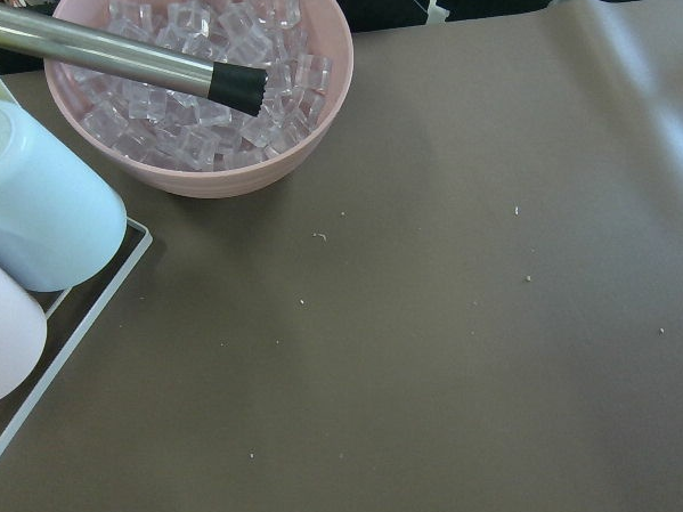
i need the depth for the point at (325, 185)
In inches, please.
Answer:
16.9 inches
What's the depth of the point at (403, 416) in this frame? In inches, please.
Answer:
14.6 inches
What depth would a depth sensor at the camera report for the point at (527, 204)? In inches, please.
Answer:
17.6 inches
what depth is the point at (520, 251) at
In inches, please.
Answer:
16.9 inches
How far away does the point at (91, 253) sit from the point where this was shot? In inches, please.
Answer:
11.2 inches
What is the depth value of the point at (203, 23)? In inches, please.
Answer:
15.5 inches
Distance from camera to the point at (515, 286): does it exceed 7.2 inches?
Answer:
Yes
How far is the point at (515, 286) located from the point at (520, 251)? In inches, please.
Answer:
1.2 inches
